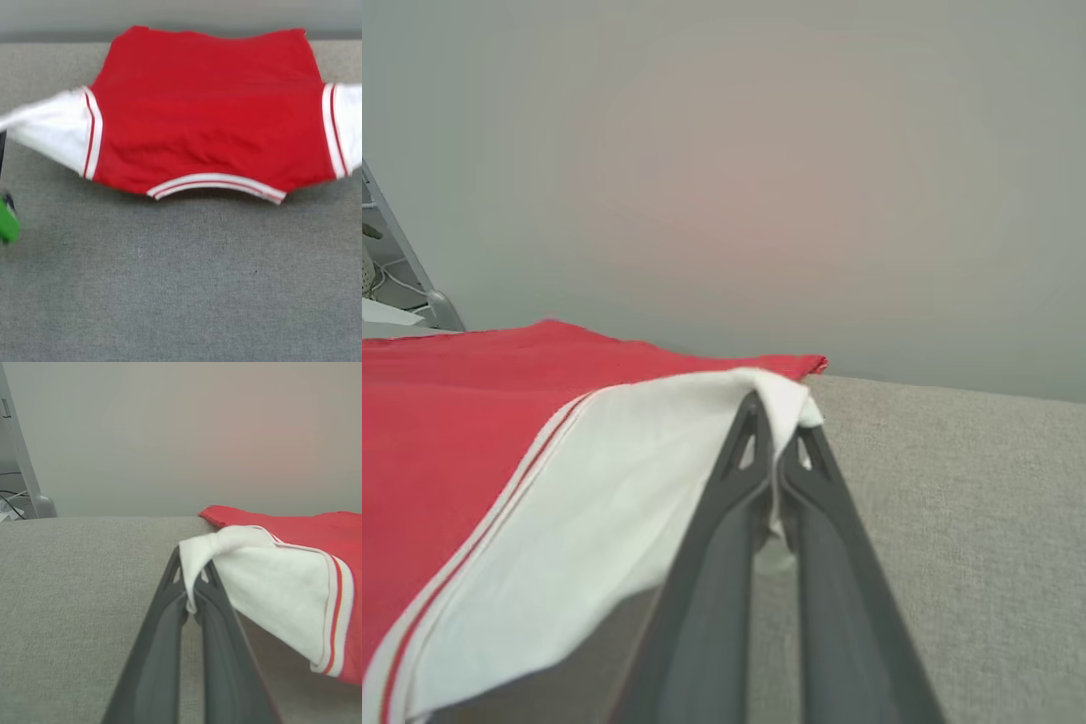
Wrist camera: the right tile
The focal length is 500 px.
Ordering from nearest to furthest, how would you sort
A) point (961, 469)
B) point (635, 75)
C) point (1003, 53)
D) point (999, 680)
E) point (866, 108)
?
point (999, 680), point (961, 469), point (1003, 53), point (866, 108), point (635, 75)

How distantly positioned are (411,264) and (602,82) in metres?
0.512

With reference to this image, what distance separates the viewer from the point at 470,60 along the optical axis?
0.532 meters

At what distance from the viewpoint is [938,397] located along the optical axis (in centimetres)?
34.1

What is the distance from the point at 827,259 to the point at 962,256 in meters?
0.131

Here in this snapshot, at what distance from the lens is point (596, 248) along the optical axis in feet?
2.067

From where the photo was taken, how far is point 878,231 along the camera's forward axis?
466 millimetres

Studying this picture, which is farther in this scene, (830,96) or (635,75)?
(635,75)

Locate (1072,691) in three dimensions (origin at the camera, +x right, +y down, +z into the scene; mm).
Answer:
(138, 131, 182)

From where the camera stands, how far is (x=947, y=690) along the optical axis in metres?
0.189

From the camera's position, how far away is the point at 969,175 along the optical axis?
40.3cm

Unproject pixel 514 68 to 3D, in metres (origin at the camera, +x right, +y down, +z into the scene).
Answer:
(-0.215, -0.303, 0.517)

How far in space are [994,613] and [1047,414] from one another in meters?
0.162

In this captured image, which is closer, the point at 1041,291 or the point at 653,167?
the point at 1041,291

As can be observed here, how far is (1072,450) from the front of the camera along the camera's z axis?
28.3 cm

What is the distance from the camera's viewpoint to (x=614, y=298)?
0.671 m

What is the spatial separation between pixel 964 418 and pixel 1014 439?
0.105ft

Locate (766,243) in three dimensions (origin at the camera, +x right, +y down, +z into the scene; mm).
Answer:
(44, -126, 524)

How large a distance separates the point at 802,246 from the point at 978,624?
38.3 centimetres

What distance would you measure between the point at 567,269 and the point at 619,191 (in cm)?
16.7

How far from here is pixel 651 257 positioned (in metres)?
0.601

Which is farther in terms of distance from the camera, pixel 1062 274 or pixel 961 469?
pixel 1062 274

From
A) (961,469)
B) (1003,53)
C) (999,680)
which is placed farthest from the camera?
(1003,53)
